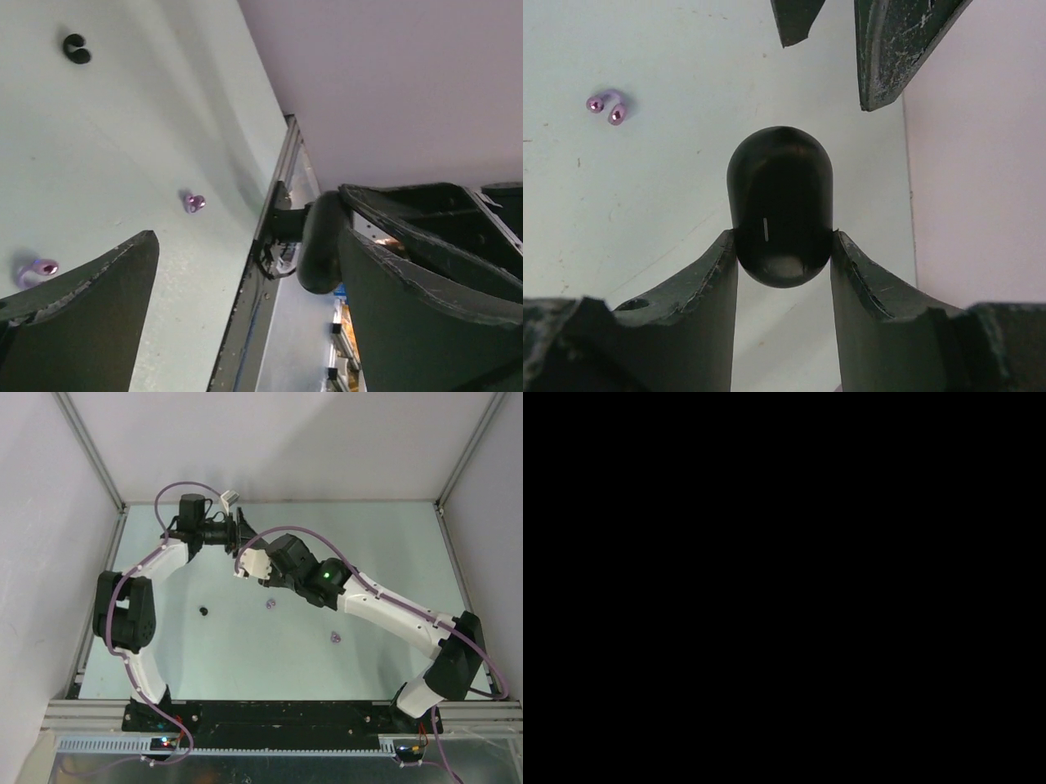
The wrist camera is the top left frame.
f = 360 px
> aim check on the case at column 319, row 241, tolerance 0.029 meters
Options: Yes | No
No
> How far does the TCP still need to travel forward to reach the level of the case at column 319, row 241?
0.018 meters
